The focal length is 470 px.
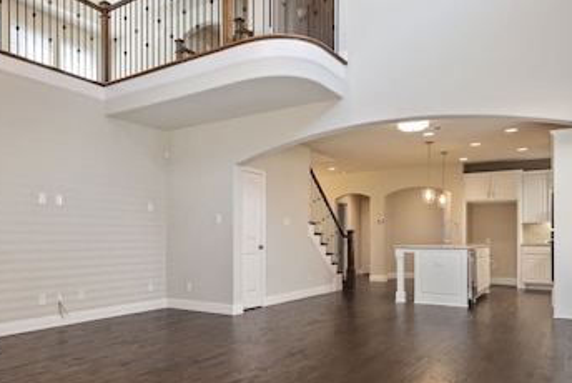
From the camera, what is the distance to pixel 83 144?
19.8 feet

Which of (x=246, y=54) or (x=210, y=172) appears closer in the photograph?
(x=246, y=54)

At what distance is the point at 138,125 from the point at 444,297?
5.57 metres

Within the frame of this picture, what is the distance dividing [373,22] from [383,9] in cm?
17

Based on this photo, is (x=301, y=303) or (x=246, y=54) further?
(x=301, y=303)

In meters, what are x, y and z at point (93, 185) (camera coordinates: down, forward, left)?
(-0.07, 6.10, 2.60)

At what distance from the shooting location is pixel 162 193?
720cm

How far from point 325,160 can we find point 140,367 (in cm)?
746

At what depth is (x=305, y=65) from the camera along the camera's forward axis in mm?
5207

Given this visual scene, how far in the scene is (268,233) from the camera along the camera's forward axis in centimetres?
775

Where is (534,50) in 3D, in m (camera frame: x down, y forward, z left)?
(-1.35, 5.15, -2.41)

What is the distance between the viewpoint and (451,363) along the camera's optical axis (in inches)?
165

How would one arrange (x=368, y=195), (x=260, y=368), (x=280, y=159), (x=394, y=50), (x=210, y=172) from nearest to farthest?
(x=260, y=368), (x=394, y=50), (x=210, y=172), (x=280, y=159), (x=368, y=195)

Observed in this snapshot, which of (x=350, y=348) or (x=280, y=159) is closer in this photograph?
(x=350, y=348)

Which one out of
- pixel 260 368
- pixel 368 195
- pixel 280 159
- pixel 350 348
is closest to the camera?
pixel 260 368

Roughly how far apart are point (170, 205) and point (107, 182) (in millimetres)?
1197

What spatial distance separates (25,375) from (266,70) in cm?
372

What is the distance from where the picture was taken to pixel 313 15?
7.88 m

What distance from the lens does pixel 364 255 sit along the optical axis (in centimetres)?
1430

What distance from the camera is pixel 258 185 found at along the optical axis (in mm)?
7548

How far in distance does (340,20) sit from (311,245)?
422cm

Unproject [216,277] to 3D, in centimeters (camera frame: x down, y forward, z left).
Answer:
(126, 673, 103)

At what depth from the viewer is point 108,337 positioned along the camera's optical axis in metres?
4.89
